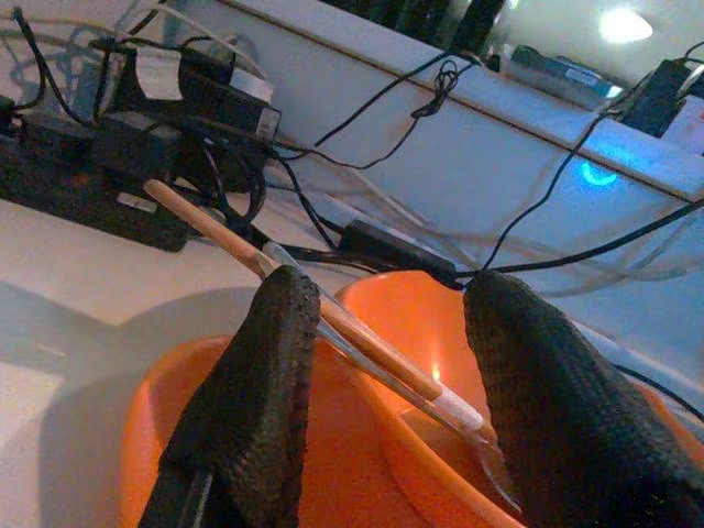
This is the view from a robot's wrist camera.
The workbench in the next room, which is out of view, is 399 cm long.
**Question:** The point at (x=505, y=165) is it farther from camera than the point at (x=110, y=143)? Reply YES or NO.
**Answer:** YES.

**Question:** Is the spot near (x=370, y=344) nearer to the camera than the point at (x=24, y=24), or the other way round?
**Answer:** Closer: the spot near (x=370, y=344)

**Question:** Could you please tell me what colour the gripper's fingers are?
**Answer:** The gripper's fingers are black.

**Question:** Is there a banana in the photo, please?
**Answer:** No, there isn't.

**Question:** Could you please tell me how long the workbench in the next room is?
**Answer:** 399 cm

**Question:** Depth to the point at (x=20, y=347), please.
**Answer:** Approximately 17.9 cm.

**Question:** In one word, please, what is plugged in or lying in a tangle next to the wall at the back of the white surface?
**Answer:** Cables

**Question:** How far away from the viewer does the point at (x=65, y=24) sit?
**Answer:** I'd estimate 47.8 cm.

